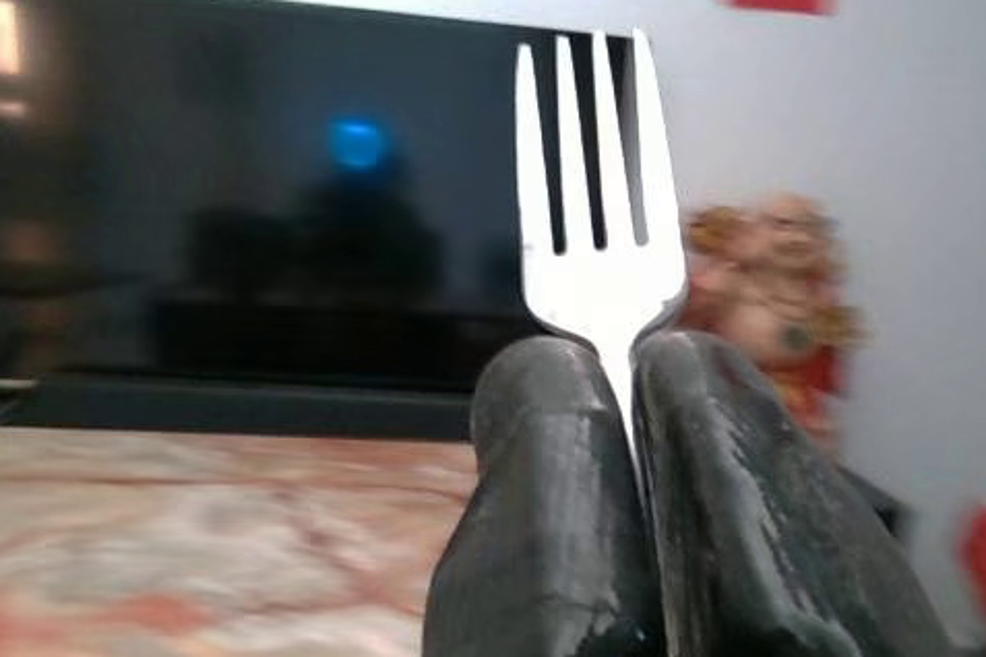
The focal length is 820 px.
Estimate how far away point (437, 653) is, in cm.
6.6
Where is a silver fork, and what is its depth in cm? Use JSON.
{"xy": [598, 296], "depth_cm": 11.1}
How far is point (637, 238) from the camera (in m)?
0.117
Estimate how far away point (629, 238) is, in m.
0.115
